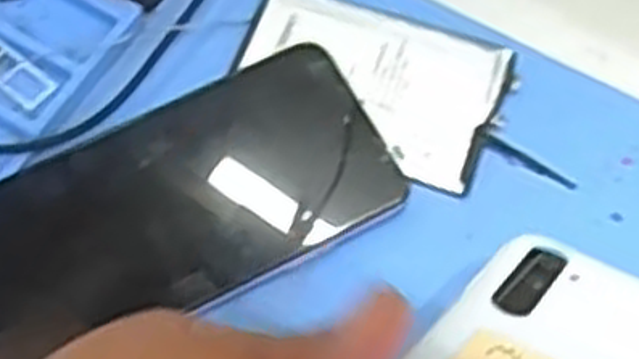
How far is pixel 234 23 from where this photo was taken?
0.436 meters

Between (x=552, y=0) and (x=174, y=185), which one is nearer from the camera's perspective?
(x=174, y=185)

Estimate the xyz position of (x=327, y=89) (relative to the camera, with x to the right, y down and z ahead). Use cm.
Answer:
(0.3, -3.4, 40.7)

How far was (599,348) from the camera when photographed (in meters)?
0.289

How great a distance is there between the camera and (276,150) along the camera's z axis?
0.397 m

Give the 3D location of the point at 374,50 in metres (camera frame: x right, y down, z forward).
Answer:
(0.021, -0.051, 0.426)

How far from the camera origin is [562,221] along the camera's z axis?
0.402 meters

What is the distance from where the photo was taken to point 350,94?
409mm

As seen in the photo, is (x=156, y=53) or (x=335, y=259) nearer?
(x=335, y=259)

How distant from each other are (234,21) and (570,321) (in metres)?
0.200

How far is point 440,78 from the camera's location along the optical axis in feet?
1.385

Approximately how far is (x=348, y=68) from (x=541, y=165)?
0.268 feet

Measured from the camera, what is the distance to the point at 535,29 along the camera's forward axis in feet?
1.472

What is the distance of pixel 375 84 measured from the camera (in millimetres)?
418

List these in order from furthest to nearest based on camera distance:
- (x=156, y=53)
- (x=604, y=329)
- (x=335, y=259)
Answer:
(x=156, y=53), (x=335, y=259), (x=604, y=329)

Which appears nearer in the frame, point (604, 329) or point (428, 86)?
point (604, 329)

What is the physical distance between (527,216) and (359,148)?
66 millimetres

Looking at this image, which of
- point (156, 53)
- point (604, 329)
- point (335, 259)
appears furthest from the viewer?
point (156, 53)

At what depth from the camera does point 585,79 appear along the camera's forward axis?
1.403ft

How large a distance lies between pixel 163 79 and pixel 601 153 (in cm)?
17.0

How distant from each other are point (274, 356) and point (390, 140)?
198mm

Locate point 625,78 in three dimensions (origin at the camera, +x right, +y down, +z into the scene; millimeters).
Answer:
(123, -41, 440)

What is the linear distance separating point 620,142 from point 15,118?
23.1cm
